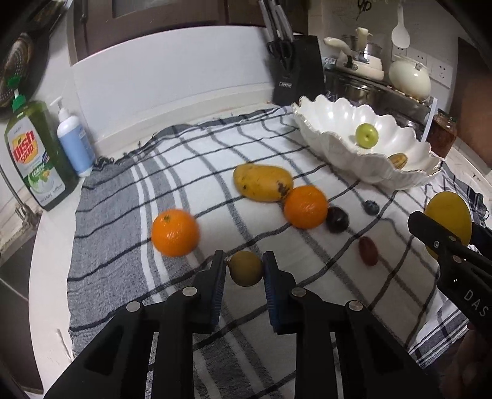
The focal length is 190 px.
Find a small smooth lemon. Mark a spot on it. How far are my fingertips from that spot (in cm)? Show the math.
Where the fingertips would meet: at (243, 258), depth ~ 13.1 cm
Small smooth lemon: at (246, 268), depth ~ 10.5 cm
Ahead = object depth - fingertip depth = 10.5 - 13.1 = -2.6 cm
Right of the fingertips ~ 0.2 cm
Down from the fingertips ~ -0.1 cm
Straight-line distance = sqrt(ahead**2 + right**2 + down**2) = sqrt((-2.6)**2 + 0.2**2 + (-0.1)**2) = 2.6 cm
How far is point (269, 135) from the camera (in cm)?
34.0
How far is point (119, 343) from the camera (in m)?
0.042
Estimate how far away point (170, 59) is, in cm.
30.6
